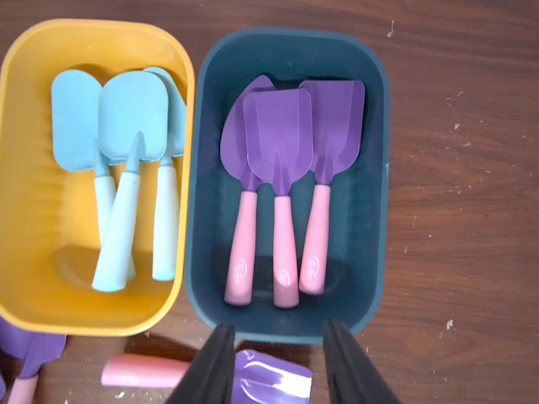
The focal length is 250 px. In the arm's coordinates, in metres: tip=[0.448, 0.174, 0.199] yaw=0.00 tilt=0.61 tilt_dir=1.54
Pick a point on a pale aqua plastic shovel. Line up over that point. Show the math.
Pale aqua plastic shovel: at (132, 96)
Where the gripper would land: (266, 271)
Offset right in the picture ≈ -0.138 m
Offset up in the picture ≈ 0.166 m
Picture right, in the arm's axes = (cos(yaw), sin(yaw)) = (cos(0.00), sin(0.00)) = (1.000, 0.000)
Picture up, in the arm's axes = (-sin(yaw), cos(yaw)) = (0.000, 1.000)
Move = offset right · picture right + offset up · picture up = -0.138 · (1.000, 0.000) + 0.166 · (0.000, 1.000) = (-0.138, 0.166) m
New position = tip + move = (0.448, 0.174) + (-0.138, 0.166) = (0.310, 0.340) m
Length of the move = √((-0.138)² + 0.166²) = 0.216 m
Lined up already (within 0.02 m)? 0.216 ≥ 0.02, so no
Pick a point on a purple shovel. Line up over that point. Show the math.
Purple shovel: at (278, 112)
Where the gripper would land: (266, 271)
Offset right in the picture ≈ 0.010 m
Offset up in the picture ≈ 0.152 m
Picture right, in the arm's axes = (cos(yaw), sin(yaw)) = (cos(0.00), sin(0.00)) = (1.000, 0.000)
Picture up, in the arm's axes = (-sin(yaw), cos(yaw)) = (0.000, 1.000)
Move = offset right · picture right + offset up · picture up = 0.010 · (1.000, 0.000) + 0.152 · (0.000, 1.000) = (0.010, 0.152) m
New position = tip + move = (0.448, 0.174) + (0.010, 0.152) = (0.458, 0.326) m
Length of the move = √(0.010² + 0.152²) = 0.152 m
Lined up already (within 0.02 m)? 0.152 ≥ 0.02, so no
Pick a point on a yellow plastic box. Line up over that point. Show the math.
Yellow plastic box: at (41, 239)
Where the gripper would land: (266, 271)
Offset right in the picture ≈ -0.221 m
Offset up in the picture ≈ 0.030 m
Picture right, in the arm's axes = (cos(yaw), sin(yaw)) = (cos(0.00), sin(0.00)) = (1.000, 0.000)
Picture up, in the arm's axes = (-sin(yaw), cos(yaw)) = (0.000, 1.000)
Move = offset right · picture right + offset up · picture up = -0.221 · (1.000, 0.000) + 0.030 · (0.000, 1.000) = (-0.221, 0.030) m
New position = tip + move = (0.448, 0.174) + (-0.221, 0.030) = (0.227, 0.204) m
Length of the move = √((-0.221)² + 0.030²) = 0.223 m
Lined up already (within 0.02 m)? 0.223 ≥ 0.02, so no
